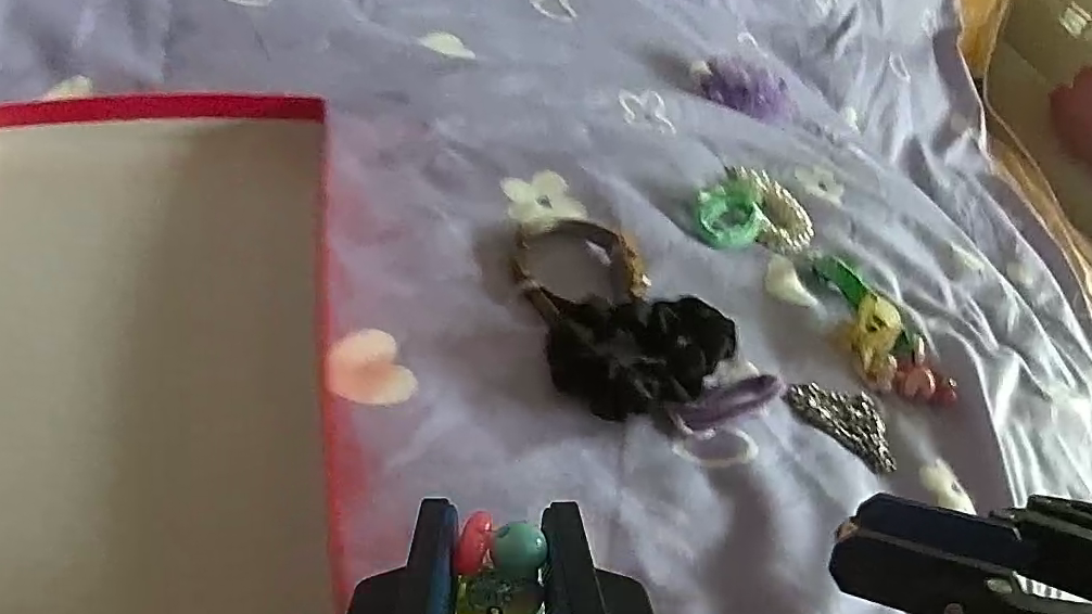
width of the black scrunchie seen at <638, 356>? Tell me briefly.
0.076 m wide.

The black scrunchie seen at <638, 356> — depth? Tell me briefly.
0.265 m from the camera.

